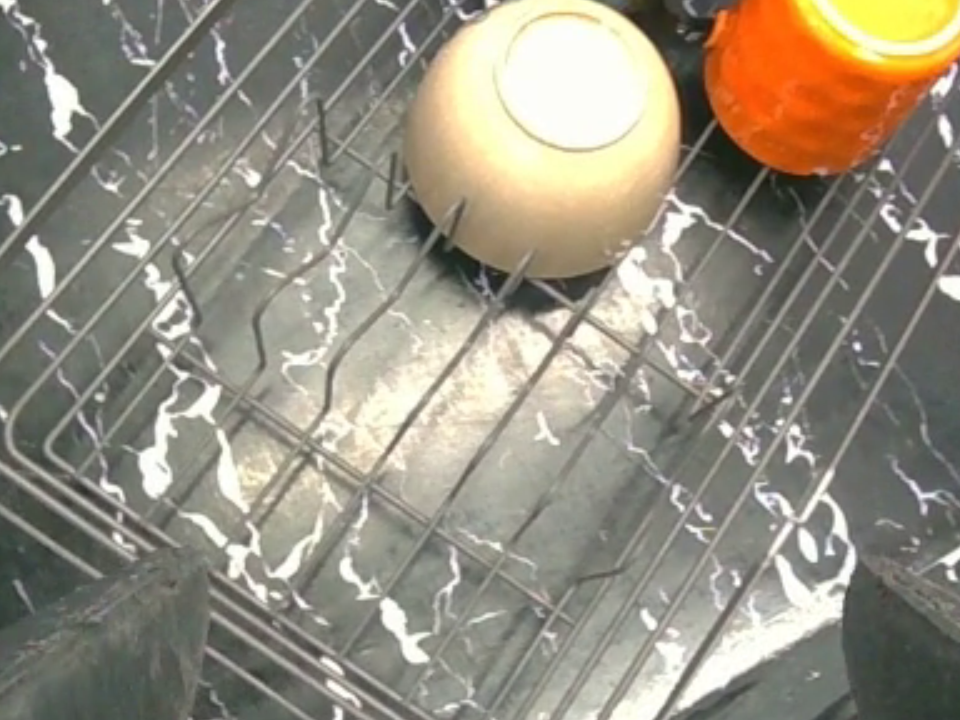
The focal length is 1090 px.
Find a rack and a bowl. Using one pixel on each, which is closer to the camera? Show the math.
Rack: pixel (493, 466), depth ~ 45.8 cm
Bowl: pixel (546, 116), depth ~ 39.4 cm
Compare the depths: 39.4 < 45.8
Closer to the camera: bowl
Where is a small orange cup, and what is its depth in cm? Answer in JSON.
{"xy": [848, 28], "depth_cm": 39.5}
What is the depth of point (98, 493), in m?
0.416
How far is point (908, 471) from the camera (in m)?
0.494
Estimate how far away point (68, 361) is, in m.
0.433
